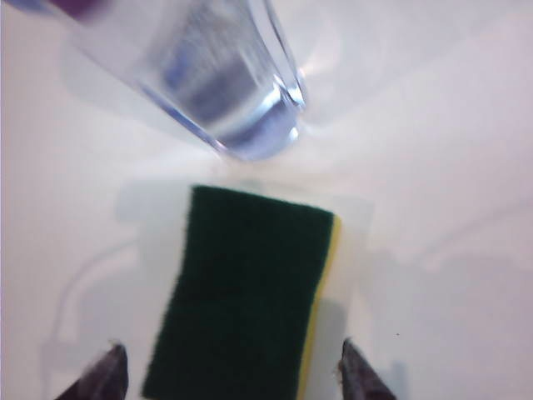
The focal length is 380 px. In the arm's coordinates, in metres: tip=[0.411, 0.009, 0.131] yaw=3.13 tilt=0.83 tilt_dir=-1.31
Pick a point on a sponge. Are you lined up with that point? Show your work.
Sponge: pixel (236, 335)
Where the gripper would land if lowered vertically: (299, 323)
Error right in the picture ≈ -0.029 m
Error up in the picture ≈ -0.006 m
Picture right, in the arm's axes = (cos(yaw), sin(yaw)) = (cos(3.13), sin(3.13)) = (-1.000, 0.012)
Picture up, in the arm's axes = (-sin(yaw), cos(yaw)) = (-0.012, -1.000)
Move = error right × picture right + error up × picture up = -0.029 × (-1.000, 0.012) + (-0.006) × (-0.012, -1.000) = (0.029, 0.006) m
Target = tip + move = (0.411, 0.009) + (0.029, 0.006) = (0.440, 0.015) m
Distance to move = √(0.029² + 0.006²) = 0.030 m
Lined up (within 0.02 m)? 0.030 ≥ 0.02, so no
